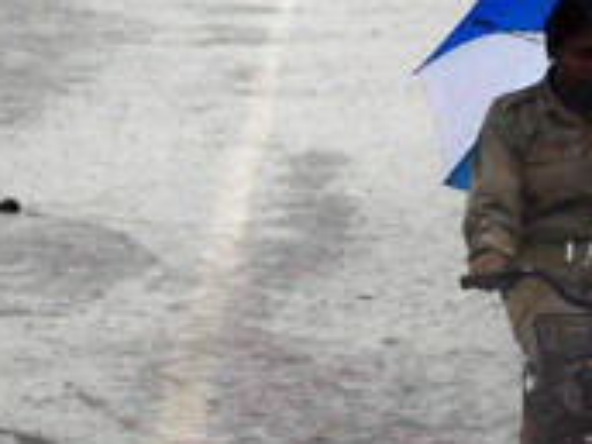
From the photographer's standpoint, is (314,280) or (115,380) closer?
(115,380)

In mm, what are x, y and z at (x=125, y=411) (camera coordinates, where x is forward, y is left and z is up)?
(10027, 503, -560)

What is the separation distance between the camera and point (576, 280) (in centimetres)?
659

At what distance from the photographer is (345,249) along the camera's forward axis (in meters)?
13.8

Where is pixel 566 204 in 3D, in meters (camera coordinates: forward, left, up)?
(6.65, -0.53, 0.03)

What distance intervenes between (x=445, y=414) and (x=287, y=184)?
20.9 ft

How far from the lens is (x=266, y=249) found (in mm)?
13791

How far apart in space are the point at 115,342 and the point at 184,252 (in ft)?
7.77

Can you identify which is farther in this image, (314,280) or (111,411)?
(314,280)

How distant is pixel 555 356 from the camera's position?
6.35 m

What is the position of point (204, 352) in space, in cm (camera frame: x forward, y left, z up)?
(1112, 30, -43)

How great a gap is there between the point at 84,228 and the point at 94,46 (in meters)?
11.7

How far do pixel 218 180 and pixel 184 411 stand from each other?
6427mm

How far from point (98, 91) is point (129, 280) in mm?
9023

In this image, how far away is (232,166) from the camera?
1703 cm

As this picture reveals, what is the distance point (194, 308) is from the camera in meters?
12.2

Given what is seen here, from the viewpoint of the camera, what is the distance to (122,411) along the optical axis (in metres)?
10.0

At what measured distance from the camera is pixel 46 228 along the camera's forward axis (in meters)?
14.5

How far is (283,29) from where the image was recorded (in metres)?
28.1

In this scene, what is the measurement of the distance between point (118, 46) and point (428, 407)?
16.2 metres
